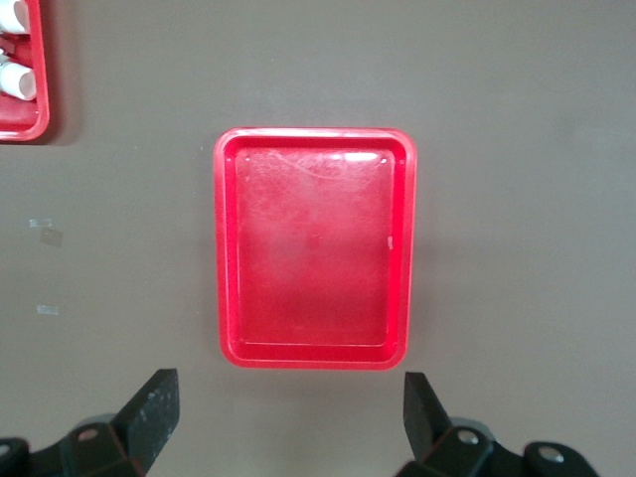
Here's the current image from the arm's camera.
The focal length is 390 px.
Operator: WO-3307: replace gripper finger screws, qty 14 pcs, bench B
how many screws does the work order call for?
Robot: It calls for 14 screws.
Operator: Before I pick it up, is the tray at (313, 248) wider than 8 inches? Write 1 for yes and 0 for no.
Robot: 1
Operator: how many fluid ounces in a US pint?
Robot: 16 fluid ounces
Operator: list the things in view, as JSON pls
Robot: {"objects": ["empty red tray", "partly visible red container", "white cylindrical objects", "black gripper fingers", "grey surface", "small pieces of tape or labels"]}
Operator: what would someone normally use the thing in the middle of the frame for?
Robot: It's a shallow tray, normally used to hold or carry small items.
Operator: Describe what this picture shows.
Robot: An empty red tray sits on a plain grey surface, with two black gripper fingers at the bottom and part of another red container holding white objects at the top left.
